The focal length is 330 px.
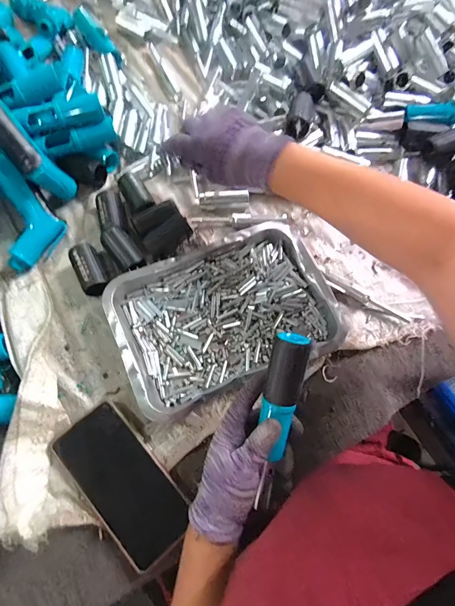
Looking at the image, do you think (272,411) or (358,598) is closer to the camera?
(358,598)

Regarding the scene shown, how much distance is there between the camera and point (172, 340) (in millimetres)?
399

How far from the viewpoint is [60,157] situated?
0.459m

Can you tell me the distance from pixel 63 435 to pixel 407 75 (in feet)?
2.271

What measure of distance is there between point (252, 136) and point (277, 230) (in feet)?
0.390

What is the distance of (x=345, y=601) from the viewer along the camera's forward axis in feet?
0.618

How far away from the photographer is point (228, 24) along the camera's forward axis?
622 mm

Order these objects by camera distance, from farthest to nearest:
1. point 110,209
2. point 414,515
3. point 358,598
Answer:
point 110,209, point 414,515, point 358,598

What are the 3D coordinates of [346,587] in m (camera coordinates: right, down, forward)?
(0.072, 0.174, 0.195)

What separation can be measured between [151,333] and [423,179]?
1.490 ft

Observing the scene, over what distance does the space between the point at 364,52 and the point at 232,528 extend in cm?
66.9

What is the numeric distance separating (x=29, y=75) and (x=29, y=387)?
44.1 cm

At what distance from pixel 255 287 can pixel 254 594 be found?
29.8 cm

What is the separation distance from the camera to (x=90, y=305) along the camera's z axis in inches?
16.69

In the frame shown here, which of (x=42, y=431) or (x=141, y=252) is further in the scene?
(x=141, y=252)

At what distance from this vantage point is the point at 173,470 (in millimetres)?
345

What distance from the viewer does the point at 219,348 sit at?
40.2 cm

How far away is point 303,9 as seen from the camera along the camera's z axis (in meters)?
0.567

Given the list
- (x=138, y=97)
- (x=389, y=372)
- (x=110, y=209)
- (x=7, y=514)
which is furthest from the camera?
(x=138, y=97)

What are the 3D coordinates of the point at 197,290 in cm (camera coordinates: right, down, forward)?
(-3.7, -1.4, 41.5)

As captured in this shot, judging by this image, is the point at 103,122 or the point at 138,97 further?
the point at 138,97

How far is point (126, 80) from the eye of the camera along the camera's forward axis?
1.819ft

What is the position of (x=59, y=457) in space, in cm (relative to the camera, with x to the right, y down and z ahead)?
(-17.7, 16.3, 34.2)
